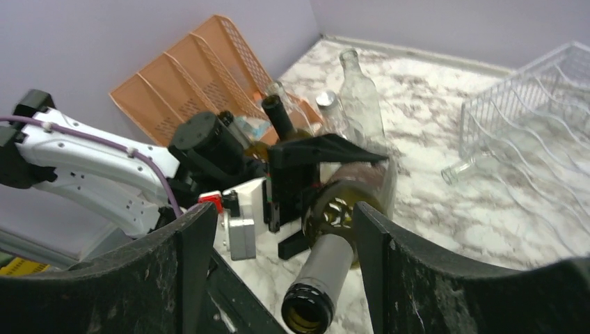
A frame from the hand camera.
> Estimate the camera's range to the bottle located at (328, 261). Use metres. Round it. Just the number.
0.20
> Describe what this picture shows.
A wrist camera looks past dark gripper fingers at a bottle, with another robot arm, more glass bottles, an orange basket and a white wire rack around a marble-patterned surface.
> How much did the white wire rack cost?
The photo can't tell
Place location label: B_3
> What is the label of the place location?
B_3
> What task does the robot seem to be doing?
Picking up and sorting bottles
